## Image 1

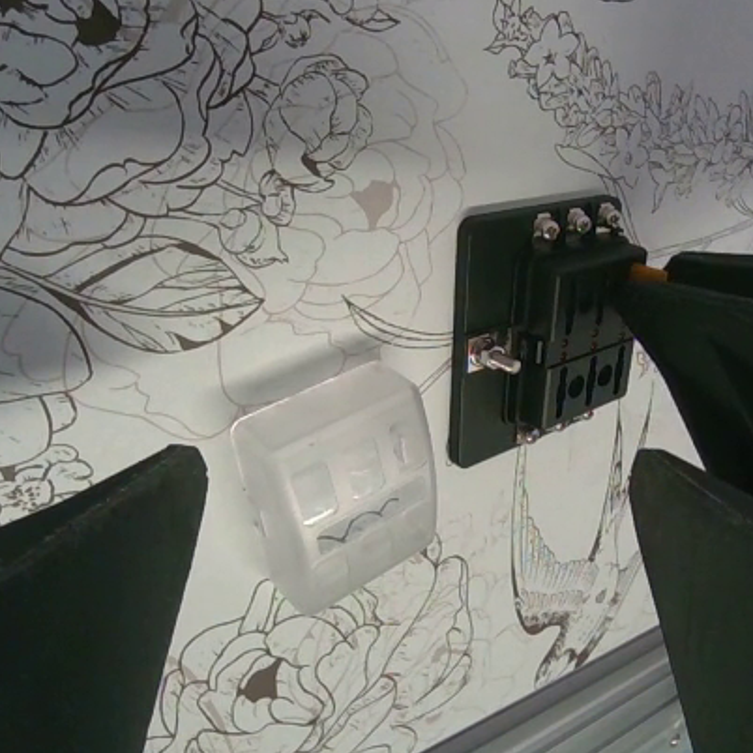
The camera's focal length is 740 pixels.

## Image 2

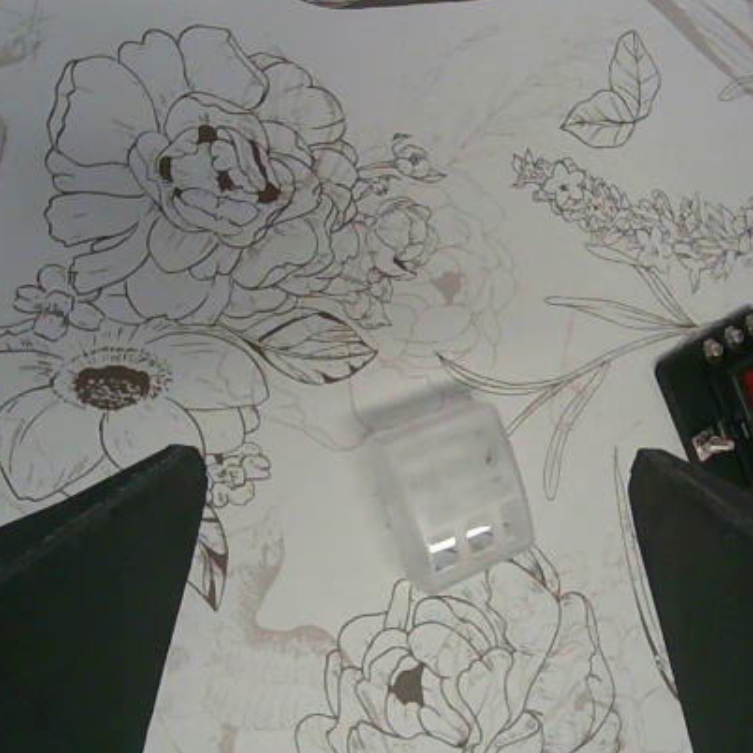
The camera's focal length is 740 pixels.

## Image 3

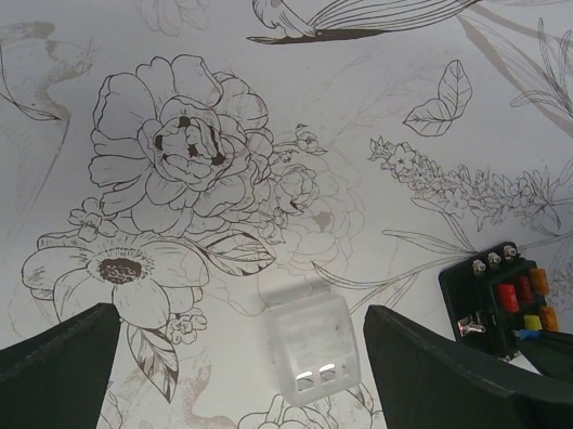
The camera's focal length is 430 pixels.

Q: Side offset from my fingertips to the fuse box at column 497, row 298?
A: right 18.1 centimeters
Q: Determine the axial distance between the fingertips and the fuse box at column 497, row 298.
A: 8.4 centimeters
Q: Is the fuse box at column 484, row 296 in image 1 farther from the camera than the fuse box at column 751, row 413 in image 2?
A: no
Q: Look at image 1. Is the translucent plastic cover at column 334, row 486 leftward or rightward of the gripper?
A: left
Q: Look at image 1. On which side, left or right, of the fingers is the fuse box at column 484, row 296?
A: right
